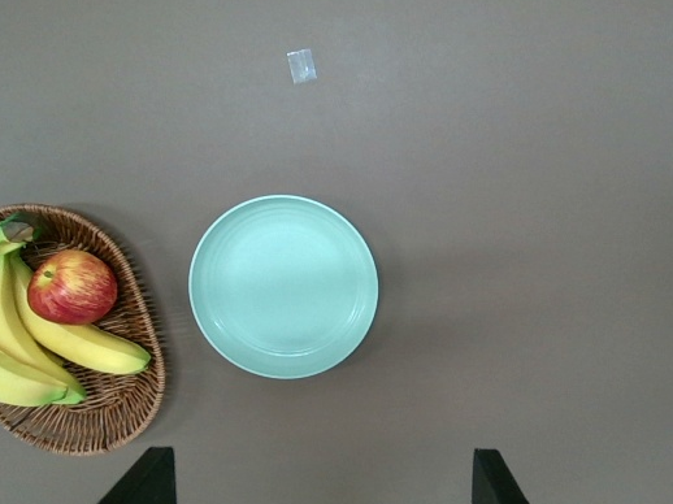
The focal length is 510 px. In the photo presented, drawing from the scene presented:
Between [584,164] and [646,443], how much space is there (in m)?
0.341

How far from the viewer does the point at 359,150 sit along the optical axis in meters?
0.525

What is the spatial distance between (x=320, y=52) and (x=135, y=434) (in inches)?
17.68

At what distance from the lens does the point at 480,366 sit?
56.0cm

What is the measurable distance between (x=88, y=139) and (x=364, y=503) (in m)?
0.513

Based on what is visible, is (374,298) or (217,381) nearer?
(374,298)

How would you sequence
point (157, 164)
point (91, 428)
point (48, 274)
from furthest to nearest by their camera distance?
point (91, 428) → point (157, 164) → point (48, 274)

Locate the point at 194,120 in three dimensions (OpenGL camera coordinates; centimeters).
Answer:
(-14.5, 13.4, -52.4)

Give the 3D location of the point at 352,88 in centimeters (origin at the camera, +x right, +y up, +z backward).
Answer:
(1.7, 16.4, -51.4)

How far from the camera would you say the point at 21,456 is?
0.595 meters

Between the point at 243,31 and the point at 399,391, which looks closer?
the point at 243,31

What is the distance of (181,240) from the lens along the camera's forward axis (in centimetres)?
54.6

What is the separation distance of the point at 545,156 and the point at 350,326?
272mm

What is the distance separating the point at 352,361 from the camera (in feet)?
1.849

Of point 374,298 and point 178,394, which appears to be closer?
point 374,298

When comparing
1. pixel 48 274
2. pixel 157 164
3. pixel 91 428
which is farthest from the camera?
pixel 91 428

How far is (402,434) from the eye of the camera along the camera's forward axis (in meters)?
0.577

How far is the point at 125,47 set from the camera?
0.514 meters

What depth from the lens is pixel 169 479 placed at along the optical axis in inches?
5.69

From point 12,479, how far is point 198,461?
0.733 feet

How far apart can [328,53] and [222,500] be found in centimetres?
52.2

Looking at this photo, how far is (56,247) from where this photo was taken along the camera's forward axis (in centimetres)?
54.1

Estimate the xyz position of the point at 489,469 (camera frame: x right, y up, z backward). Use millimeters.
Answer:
(41, -58, -130)
